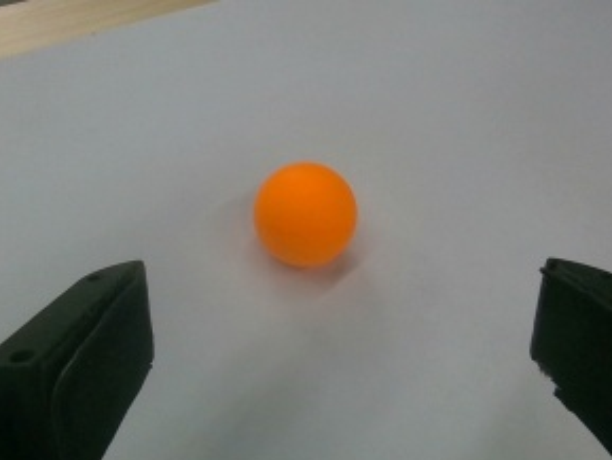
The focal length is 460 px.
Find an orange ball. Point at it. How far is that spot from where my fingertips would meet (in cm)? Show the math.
Where the fingertips would meet: at (335, 285), depth: about 11.4 cm
Orange ball: at (303, 206), depth: about 16.4 cm
Forward = object depth - fingertip depth = 16.4 - 11.4 = 5.0 cm
Right of the fingertips: about -0.7 cm
Down from the fingertips: about -2.4 cm
Total distance = sqrt(forward^2 + right^2 + down^2) = sqrt(5.0^2 + (-0.7)^2 + (-2.4)^2) = 5.6 cm
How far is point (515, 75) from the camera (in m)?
0.295
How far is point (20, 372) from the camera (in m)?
0.061
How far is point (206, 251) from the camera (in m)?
0.188
